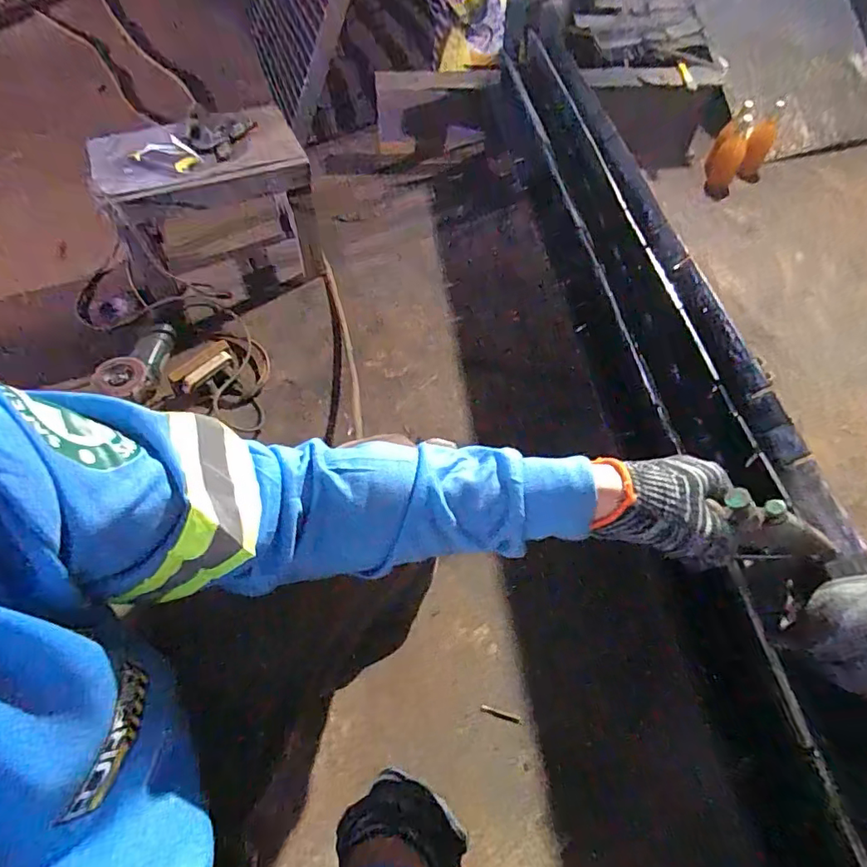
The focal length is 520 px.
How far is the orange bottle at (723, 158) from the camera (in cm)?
144.3
